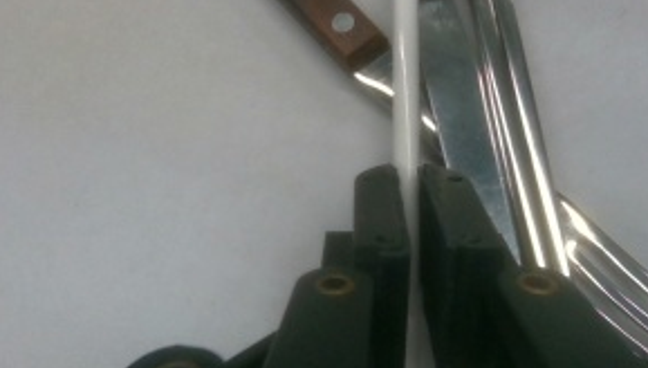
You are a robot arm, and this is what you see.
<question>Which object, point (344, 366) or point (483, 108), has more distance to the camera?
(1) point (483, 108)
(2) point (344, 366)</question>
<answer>(1) point (483, 108)</answer>
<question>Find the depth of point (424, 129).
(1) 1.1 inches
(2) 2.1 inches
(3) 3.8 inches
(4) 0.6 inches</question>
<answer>(3) 3.8 inches</answer>
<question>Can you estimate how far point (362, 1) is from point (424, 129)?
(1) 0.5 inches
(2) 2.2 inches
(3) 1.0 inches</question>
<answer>(2) 2.2 inches</answer>
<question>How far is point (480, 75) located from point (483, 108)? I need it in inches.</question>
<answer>0.4 inches.</answer>
